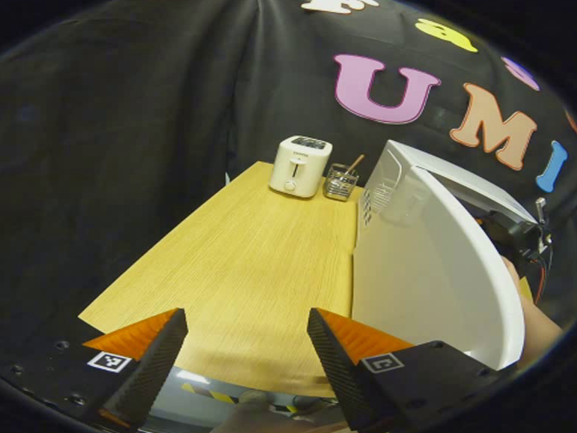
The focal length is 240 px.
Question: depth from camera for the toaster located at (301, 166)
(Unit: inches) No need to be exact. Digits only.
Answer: 22

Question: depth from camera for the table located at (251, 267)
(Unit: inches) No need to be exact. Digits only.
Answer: 14

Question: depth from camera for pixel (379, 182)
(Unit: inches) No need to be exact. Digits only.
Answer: 19

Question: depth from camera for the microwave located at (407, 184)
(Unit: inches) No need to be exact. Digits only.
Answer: 13

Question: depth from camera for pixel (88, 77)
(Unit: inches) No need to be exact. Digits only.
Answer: 9

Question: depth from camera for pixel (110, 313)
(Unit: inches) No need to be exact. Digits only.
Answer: 8

